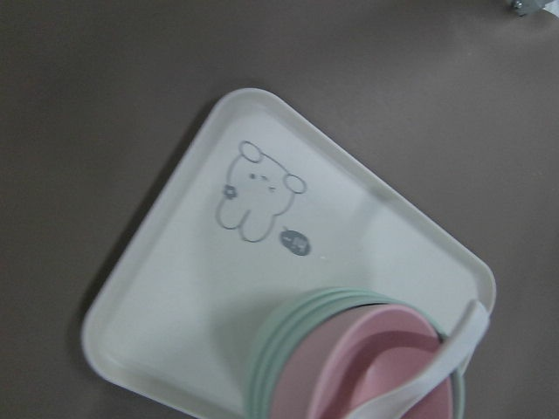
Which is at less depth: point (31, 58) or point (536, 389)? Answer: point (31, 58)
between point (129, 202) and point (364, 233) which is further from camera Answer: point (364, 233)
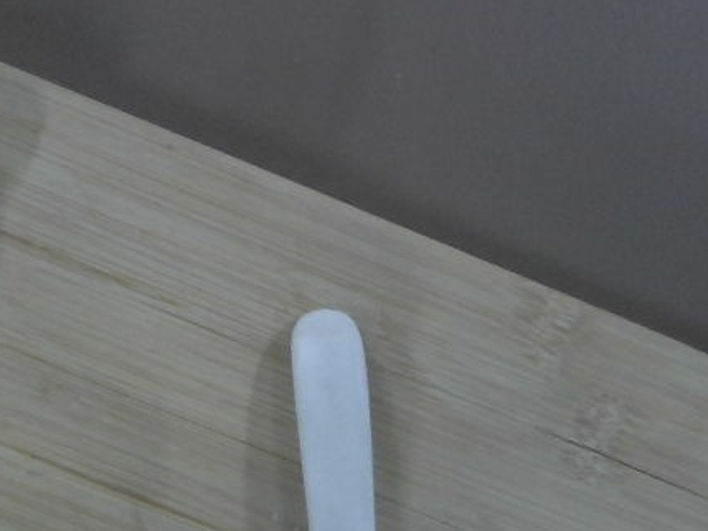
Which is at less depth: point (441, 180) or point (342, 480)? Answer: point (342, 480)
